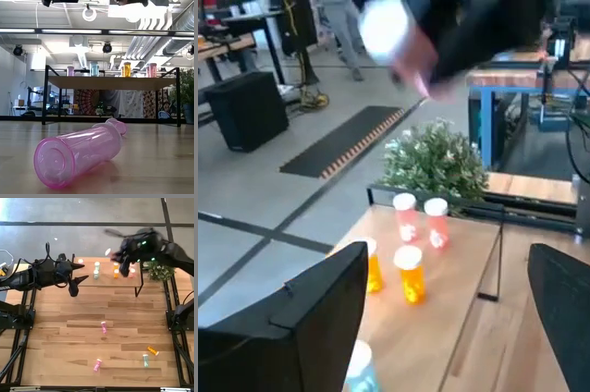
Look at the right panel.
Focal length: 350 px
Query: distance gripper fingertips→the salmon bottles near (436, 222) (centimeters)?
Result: 32.4
